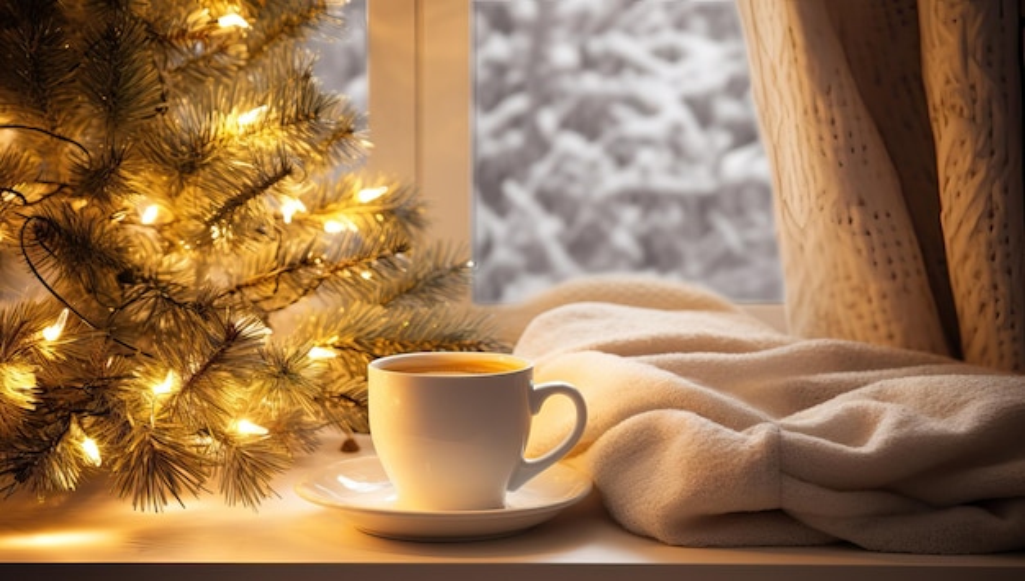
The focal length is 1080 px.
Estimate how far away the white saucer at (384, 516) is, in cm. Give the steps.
Opposite edges: (296, 485), (583, 499)
Real span ≈ 21.4 cm
Span in pixels = sqrt((583 - 296)^2 + (499 - 485)^2) = 287 px
Distance from the camera = focal length * real span / span in pixels = 1080 * 21.4 / 287 = 80.5 cm
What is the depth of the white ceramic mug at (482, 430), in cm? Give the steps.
Opposite edges: (368, 423), (587, 423)
Real span ≈ 15.8 cm
Span in pixels = 587 - 368 = 219 px
Distance from the camera = focal length * real span / span in pixels = 1080 * 15.8 / 219 = 77.9 cm
